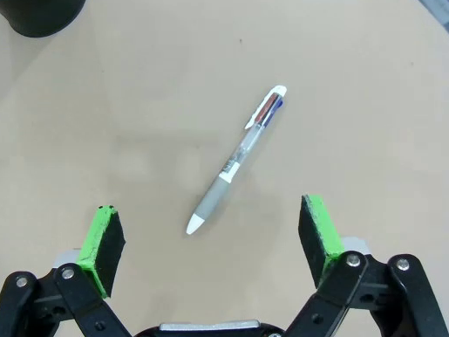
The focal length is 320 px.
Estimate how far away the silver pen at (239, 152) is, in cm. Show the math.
Real span ≈ 14.1 cm
Edges: (188, 234), (281, 86)
Apparent span = √((281 − 188)² + (234 − 86)²) = 175 px
Distance from the camera = focal length × real span ÷ apparent span = 320 × 14.1 ÷ 175 = 25.8 cm
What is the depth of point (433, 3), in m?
1.27
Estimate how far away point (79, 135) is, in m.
0.24
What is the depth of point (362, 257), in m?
0.09
